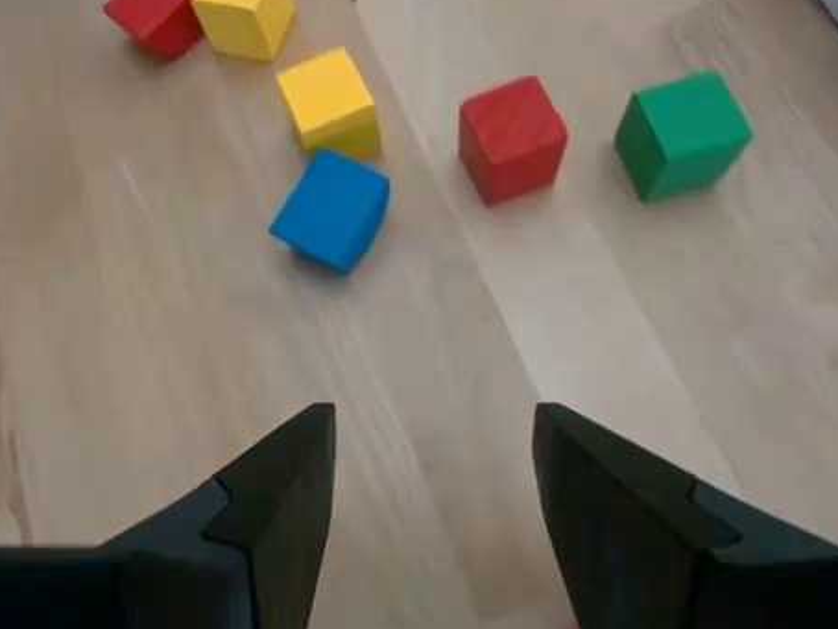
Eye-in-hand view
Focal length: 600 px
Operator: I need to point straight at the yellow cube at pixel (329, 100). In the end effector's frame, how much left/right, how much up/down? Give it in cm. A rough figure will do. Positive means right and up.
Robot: (-3, 6)
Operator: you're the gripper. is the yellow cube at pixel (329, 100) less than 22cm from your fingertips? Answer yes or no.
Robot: yes
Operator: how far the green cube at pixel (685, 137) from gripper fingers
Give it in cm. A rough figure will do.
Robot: 15
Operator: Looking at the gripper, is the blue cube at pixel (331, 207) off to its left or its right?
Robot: left
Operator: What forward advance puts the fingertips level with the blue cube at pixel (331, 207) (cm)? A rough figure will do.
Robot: 12
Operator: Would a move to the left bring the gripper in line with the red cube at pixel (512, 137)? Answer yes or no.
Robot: no
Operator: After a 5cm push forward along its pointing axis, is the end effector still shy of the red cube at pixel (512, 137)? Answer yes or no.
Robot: yes
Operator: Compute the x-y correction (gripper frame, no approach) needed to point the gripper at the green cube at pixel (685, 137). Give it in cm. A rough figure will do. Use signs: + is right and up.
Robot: (9, 4)
